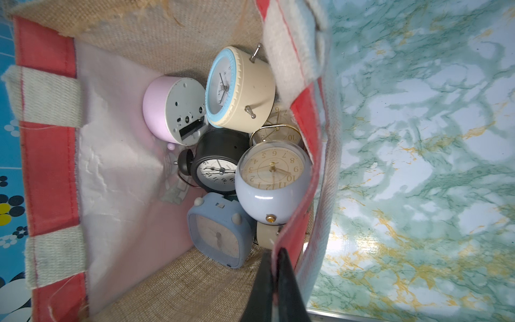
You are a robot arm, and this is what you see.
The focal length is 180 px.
With y growing downward, would a filter keeping objects whose y is greater than the y of the blue square clock @ (220, 225) keep the black round clock @ (222, 145)?
Answer: no
Reading the photo as a north-up map, which of the blue square clock @ (220, 225) or the cream dial @ (272, 169) would you reach first when walking in from its southern edge?
Answer: the blue square clock
